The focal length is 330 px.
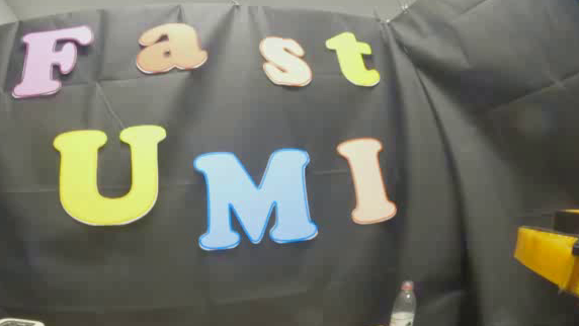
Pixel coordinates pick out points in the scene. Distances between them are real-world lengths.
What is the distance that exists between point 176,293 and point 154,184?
1.225ft

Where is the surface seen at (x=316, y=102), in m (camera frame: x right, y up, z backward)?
(0.110, 0.246, -1.189)

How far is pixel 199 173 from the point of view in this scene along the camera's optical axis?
950 millimetres

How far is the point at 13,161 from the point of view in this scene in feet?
2.405

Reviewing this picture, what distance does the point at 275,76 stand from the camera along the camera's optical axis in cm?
116.9

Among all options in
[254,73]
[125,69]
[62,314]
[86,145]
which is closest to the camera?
[62,314]

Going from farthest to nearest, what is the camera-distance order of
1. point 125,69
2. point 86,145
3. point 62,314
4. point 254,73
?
point 254,73, point 125,69, point 86,145, point 62,314

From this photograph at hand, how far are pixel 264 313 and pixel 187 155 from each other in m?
0.608

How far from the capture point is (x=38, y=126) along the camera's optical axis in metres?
0.804

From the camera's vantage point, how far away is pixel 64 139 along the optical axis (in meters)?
0.820

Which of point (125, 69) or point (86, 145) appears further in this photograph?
point (125, 69)

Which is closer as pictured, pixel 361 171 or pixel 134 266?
pixel 134 266

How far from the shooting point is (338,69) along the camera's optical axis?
1.284 metres

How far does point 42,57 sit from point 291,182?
1.052 metres

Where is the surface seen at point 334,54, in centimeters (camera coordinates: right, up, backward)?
(22.5, 50.5, -130.6)

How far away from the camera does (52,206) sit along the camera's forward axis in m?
0.745

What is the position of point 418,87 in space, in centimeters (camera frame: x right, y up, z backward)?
(60.6, 36.5, -133.8)

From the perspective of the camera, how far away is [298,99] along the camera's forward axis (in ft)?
3.823

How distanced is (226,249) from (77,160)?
55.3 centimetres

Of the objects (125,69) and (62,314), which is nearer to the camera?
(62,314)

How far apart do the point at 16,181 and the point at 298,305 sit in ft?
3.290

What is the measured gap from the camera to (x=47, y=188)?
75.4 cm

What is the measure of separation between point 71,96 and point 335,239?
1044mm
